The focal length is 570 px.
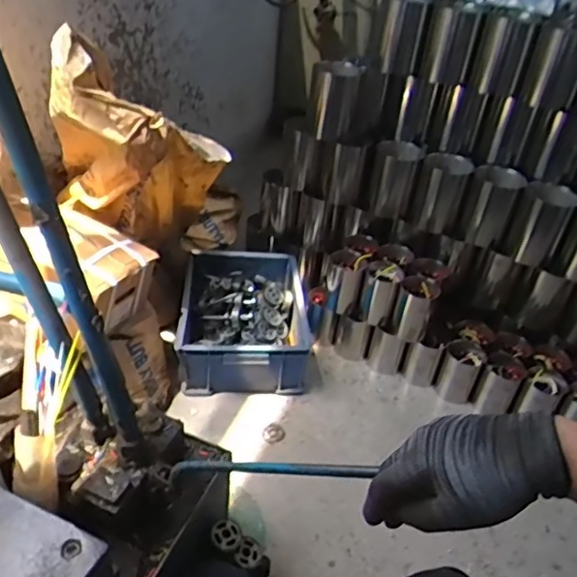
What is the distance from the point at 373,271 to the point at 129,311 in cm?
54.9

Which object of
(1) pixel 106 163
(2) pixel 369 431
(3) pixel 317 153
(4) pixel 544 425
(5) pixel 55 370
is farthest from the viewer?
(3) pixel 317 153

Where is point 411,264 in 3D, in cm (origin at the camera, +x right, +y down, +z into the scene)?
(28.6, -5.5, 132.2)

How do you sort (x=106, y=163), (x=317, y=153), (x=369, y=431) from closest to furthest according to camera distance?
(x=106, y=163)
(x=369, y=431)
(x=317, y=153)

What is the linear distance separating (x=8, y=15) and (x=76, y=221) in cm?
44.1

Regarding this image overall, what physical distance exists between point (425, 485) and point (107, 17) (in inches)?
54.68

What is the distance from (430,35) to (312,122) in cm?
31.2

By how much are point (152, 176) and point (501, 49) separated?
0.731 m

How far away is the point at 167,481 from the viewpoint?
73.0 centimetres

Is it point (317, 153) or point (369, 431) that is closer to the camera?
point (369, 431)

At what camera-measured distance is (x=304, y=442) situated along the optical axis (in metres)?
1.208

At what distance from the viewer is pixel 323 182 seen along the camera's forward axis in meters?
1.413

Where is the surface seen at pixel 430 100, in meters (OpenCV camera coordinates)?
(0.319, -0.423, 1.284)

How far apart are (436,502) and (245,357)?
825 millimetres

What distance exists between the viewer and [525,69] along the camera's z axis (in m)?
1.063

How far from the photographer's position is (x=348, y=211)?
1.422m

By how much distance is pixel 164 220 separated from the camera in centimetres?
126.7

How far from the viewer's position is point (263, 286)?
1.421 metres

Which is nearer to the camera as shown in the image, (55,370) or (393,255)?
(55,370)

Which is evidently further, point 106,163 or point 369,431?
point 369,431

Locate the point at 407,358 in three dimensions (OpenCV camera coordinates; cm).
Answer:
(27.9, 16.5, 134.2)

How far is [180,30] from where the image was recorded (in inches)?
66.59

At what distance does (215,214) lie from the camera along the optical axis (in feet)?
4.924
